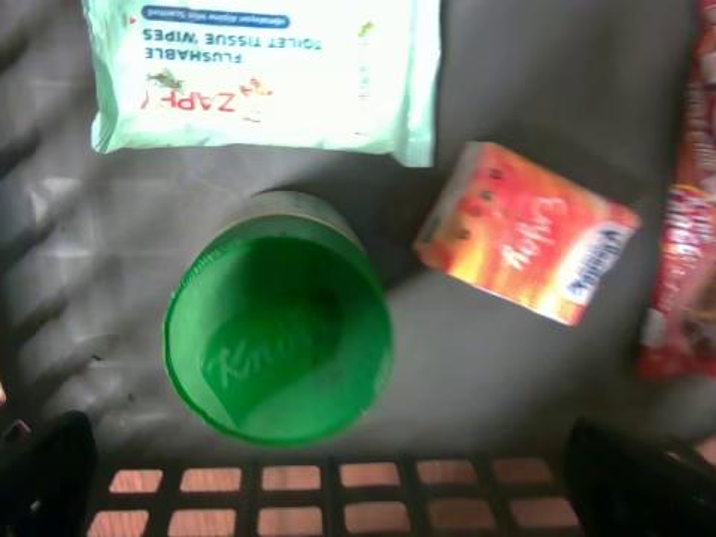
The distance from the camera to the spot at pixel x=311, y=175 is 8.2 in.
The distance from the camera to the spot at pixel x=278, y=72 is 6.7 in.
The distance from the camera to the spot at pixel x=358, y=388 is 5.4 in.
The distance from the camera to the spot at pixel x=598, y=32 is 8.0 in.
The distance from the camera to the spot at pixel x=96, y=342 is 8.6 in.
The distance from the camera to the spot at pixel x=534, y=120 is 8.3 in.
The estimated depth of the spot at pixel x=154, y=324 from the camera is 8.6 in.
